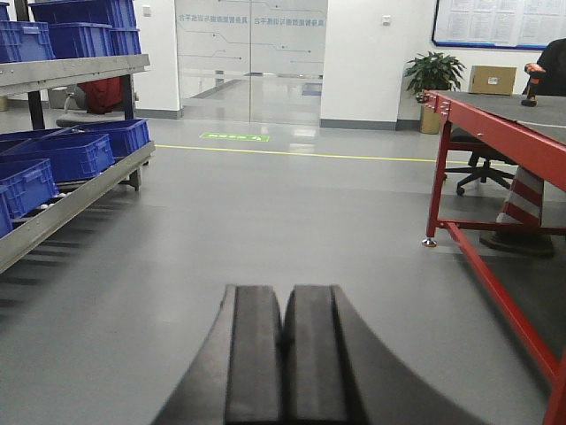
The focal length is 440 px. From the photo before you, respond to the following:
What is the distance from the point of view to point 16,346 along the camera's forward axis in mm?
1383

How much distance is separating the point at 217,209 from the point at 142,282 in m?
0.99

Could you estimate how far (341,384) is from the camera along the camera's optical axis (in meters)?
0.08

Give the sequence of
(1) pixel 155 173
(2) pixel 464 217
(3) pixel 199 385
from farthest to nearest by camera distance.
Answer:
(1) pixel 155 173, (2) pixel 464 217, (3) pixel 199 385

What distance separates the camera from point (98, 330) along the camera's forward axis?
148.2 centimetres

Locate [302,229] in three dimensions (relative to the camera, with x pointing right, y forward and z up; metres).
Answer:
(0.106, 2.480, -0.178)

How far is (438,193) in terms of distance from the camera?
2.28m

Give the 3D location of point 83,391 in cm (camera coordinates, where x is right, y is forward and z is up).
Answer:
(-55.6, 121.8, -53.7)

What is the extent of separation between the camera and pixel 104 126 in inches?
104.88

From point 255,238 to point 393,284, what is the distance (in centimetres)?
78.2

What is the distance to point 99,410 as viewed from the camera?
124.7 cm

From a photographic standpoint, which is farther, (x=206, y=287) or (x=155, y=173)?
(x=155, y=173)

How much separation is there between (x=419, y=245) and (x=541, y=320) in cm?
71.3

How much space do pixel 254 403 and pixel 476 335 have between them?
5.814 feet

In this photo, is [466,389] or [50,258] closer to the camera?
[466,389]

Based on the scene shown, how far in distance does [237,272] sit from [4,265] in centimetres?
92.1

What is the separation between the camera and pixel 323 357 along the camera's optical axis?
8.5 centimetres

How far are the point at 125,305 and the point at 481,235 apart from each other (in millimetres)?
1816

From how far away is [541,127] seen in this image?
1.41 meters

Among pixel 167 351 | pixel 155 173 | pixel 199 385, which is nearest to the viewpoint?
pixel 199 385

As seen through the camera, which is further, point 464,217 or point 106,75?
point 464,217

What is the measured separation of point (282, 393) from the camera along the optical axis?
78 mm

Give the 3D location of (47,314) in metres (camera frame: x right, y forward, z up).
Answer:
(-0.838, 1.553, -0.412)
